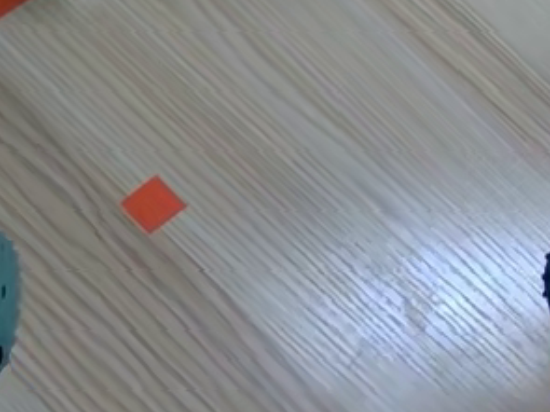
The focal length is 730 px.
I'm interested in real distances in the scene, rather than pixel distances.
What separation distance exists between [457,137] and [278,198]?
0.317ft

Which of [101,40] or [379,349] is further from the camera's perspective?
[101,40]

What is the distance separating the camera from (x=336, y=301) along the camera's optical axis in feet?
1.031

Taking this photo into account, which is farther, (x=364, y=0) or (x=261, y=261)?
(x=364, y=0)

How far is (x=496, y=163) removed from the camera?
35.1 cm

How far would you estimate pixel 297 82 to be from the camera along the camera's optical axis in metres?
0.346

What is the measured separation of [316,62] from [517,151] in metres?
0.109

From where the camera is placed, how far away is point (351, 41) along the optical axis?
0.359 m

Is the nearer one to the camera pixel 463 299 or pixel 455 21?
pixel 463 299

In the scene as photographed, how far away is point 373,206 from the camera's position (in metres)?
0.332

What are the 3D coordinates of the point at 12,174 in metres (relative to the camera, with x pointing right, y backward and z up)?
(-0.106, -0.308, 0.013)

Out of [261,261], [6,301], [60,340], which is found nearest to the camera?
[6,301]

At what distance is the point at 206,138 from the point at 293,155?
40 mm

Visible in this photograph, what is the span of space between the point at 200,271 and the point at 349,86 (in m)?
0.116

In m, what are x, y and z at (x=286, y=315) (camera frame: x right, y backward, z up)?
(0.005, -0.308, -0.046)

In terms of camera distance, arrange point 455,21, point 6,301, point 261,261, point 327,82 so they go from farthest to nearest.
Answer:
point 455,21 → point 327,82 → point 261,261 → point 6,301

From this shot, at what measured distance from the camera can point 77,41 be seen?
1.094 feet

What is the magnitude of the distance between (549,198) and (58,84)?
234 mm

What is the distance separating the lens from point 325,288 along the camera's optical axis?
1.035 feet

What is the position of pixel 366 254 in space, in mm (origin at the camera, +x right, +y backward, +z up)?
(41, -324, -22)

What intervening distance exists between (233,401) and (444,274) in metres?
0.110

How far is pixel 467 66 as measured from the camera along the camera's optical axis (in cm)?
36.7

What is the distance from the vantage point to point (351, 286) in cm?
31.7
